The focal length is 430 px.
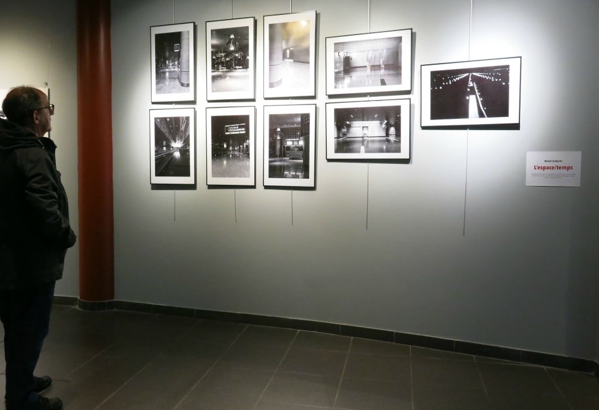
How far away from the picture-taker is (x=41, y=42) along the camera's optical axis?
412 cm

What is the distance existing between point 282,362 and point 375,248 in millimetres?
1095

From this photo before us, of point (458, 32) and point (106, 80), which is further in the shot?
point (106, 80)

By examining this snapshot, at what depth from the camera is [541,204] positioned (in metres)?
2.93

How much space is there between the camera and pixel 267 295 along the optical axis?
3.64 m

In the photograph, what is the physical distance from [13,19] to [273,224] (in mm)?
3279

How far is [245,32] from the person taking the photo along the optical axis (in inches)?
140

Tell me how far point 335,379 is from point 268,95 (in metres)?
2.20

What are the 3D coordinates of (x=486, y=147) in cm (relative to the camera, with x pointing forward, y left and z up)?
(302, -131, 41)

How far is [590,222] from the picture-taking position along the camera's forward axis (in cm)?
282

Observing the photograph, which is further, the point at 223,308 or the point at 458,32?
the point at 223,308

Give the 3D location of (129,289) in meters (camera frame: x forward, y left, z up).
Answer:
(4.05, 1.59, -0.79)

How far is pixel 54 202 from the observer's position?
209 cm

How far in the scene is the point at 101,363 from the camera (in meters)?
2.92

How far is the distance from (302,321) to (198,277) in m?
1.02

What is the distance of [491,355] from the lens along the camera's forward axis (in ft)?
10.1

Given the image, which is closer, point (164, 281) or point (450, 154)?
point (450, 154)

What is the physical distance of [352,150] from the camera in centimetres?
332

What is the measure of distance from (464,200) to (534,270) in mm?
655

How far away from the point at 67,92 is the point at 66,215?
2340 mm

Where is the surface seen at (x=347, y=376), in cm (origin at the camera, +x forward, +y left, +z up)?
(277, -31, -110)
